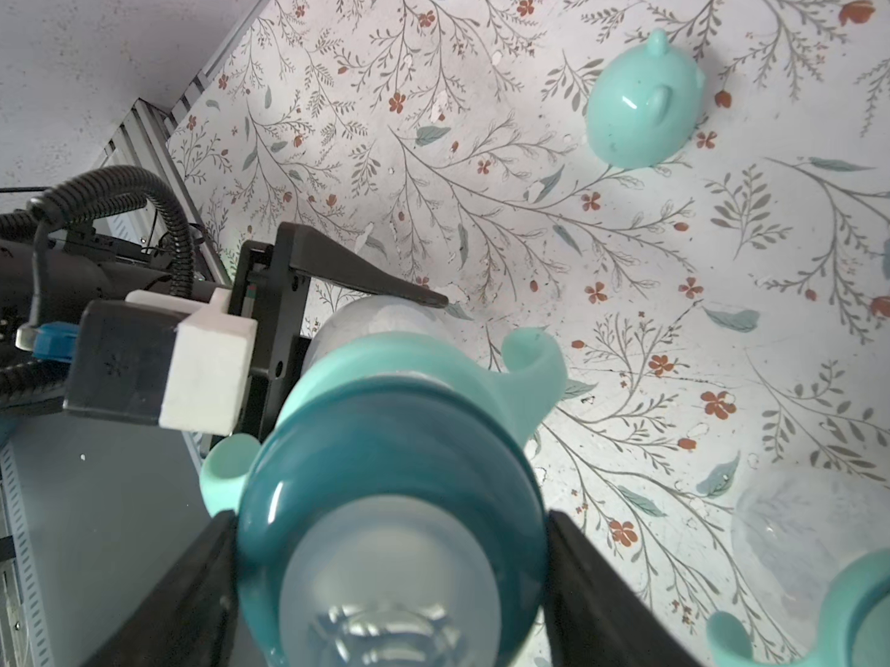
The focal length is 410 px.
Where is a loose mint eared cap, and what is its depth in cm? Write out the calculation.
Location: (645, 101)
Edge pixels: (604, 68), (684, 144)
Apparent size = sqrt((684 - 604)**2 + (144 - 68)**2) = 110 px
Real size ~ 6.8 cm
Distance = focal length * real size / apparent size = 410 * 6.8 / 110 = 25.3 cm
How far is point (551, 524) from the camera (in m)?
0.091
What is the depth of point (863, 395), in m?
0.224
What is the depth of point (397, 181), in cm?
37.3
